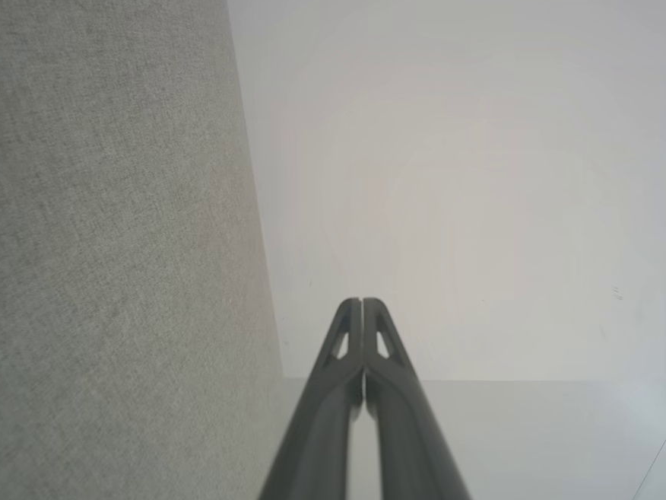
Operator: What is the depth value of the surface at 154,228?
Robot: 228 mm.
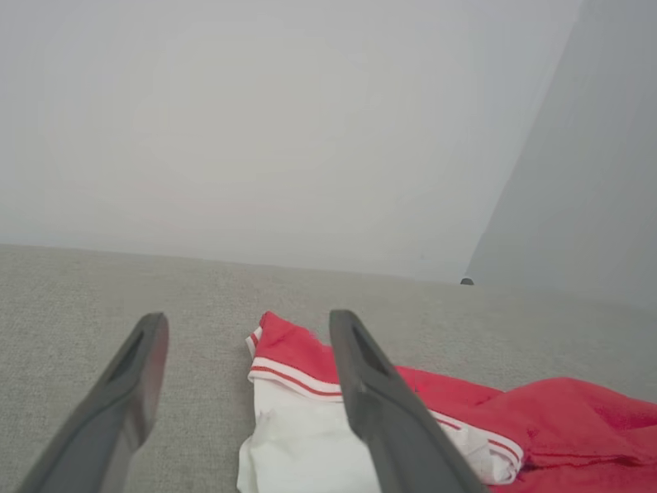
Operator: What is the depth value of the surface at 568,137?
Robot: 760 mm.
